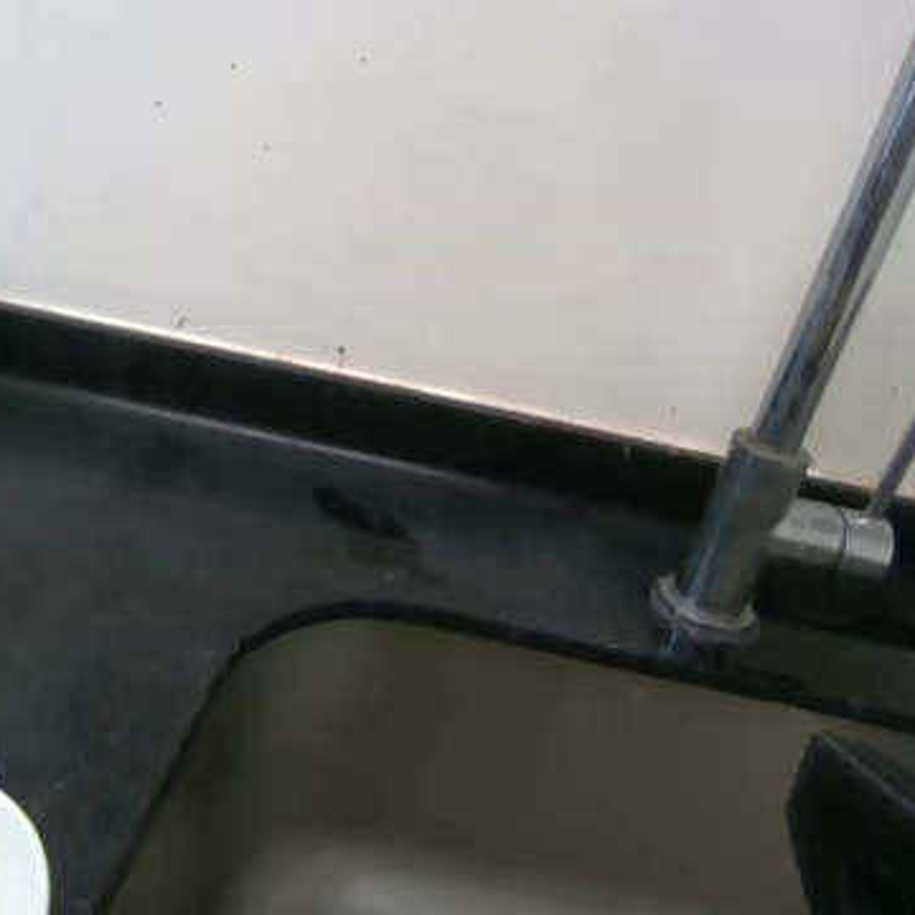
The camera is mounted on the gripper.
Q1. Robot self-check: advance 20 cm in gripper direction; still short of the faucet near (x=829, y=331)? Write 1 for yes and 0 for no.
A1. 1

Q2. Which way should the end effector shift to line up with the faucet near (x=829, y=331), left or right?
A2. right

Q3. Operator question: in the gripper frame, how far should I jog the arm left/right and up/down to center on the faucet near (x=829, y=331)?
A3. right 17.8 cm, then down 3.8 cm

